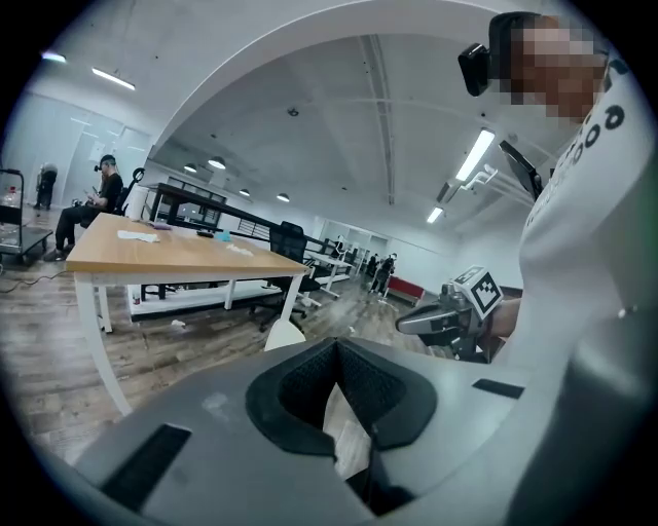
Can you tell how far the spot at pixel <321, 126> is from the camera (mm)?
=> About 2766 millimetres.
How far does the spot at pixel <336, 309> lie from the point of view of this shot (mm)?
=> Roughly 2577 millimetres from the viewpoint.
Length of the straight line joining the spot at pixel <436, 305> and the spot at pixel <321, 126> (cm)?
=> That's roughly 396.8 centimetres.
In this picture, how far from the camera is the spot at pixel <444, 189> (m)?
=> Somewhere near 2.535 metres.
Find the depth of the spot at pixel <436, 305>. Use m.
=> Maybe 0.263 metres.
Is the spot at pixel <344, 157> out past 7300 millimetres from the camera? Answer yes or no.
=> No
